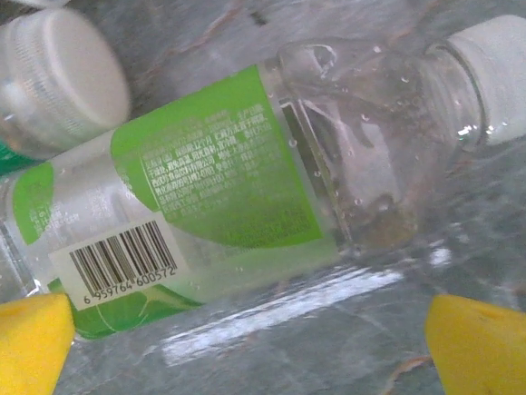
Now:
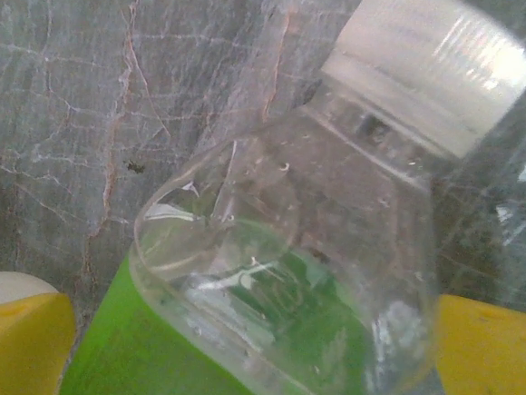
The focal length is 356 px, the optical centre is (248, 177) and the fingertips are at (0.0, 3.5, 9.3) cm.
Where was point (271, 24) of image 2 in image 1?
out of view
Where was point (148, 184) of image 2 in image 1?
[259, 39]
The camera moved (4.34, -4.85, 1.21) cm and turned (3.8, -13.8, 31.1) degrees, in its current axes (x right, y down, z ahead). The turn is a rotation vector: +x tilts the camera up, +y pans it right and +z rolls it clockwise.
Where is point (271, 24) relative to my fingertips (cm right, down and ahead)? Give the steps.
In image 1: out of view, so can't triangulate
Depth by eye ≈ 9.9 cm
Right of the camera = (x - centre x) × depth / focal length = (271 - 248) × 9.9 / 356 = 0.6 cm
Down from the camera = (y - centre y) × depth / focal length = (24 - 177) × 9.9 / 356 = -4.3 cm
Offset = (right, down, depth) - fingertips = (0.6, -4.3, 9.9) - (0.0, 3.5, 9.3) = (0.6, -7.8, 0.6) cm
Between the fingers? no
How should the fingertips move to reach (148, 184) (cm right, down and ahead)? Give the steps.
In image 1: (259, 39)
Lens distortion: small
Corrected for the turn = (259, 39) rotated by (-3.8, 13.8, -31.1) degrees = (274, 54)
Parallax in y = 54 - 184 = -130 px
Pixels from centre = 54 - 177 = -123 px
Depth = (focal length × move down - pixels from centre × move ahead) / parallax = (356 × (-4.85) - (-123) × 1.21) / (-130) = (-1726.6 - (-148.83)) / (-130) = -1577.77 / (-130) = 12.1 cm
Right of the camera = (x - centre x) × depth / focal length = (148 - 248) × 12.1 / 356 = -3.4 cm
Down from the camera = (y - centre y) × depth / focal length = (184 - 177) × 12.1 / 356 = 0.2 cm
Offset = (right, down, depth) - fingertips = (-3.4, 0.2, 12.1) - (0.0, 3.5, 9.3) = (-3.4, -3.3, 2.8) cm
Between the fingers? no
